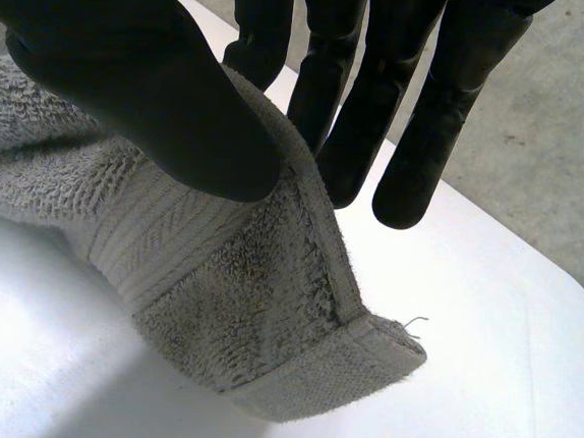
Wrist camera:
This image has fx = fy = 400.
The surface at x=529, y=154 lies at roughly 590 mm from the camera.
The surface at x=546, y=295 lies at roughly 531 mm from the camera.
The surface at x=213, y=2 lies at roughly 708 mm from the camera.
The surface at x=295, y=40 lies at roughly 672 mm from the camera.
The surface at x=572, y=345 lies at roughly 481 mm from the camera.
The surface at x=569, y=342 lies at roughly 483 mm from the camera.
